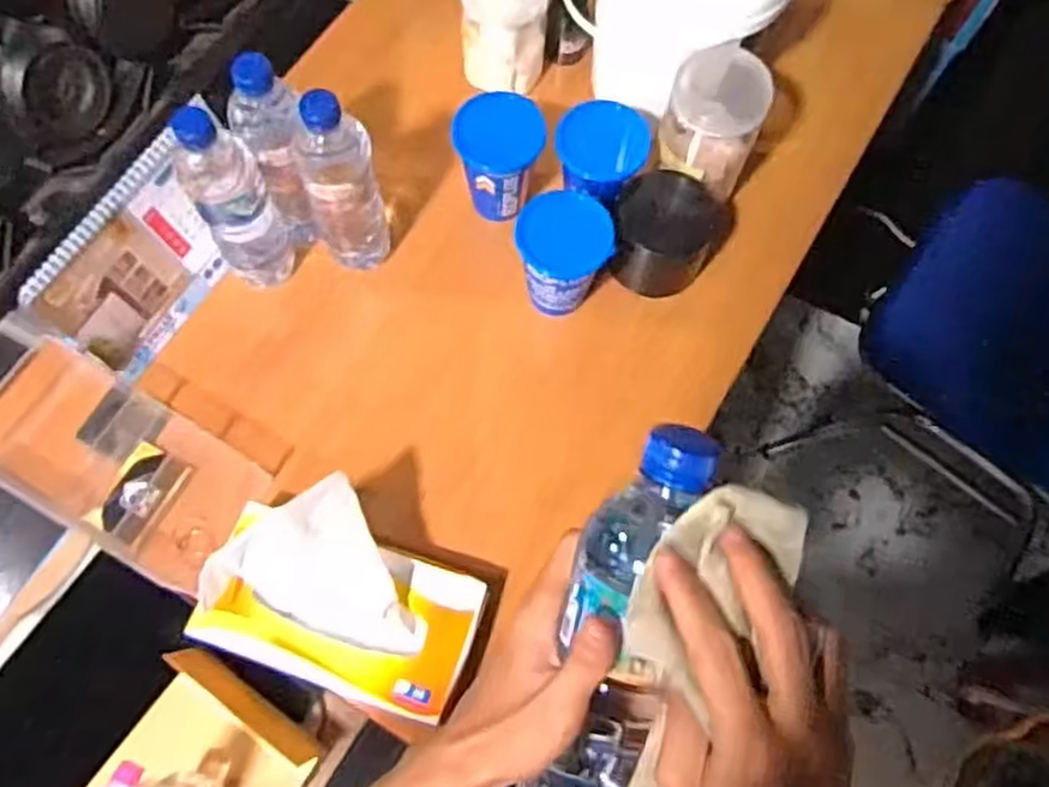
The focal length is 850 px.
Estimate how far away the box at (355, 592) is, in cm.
70.5
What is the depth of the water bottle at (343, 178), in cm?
79.5
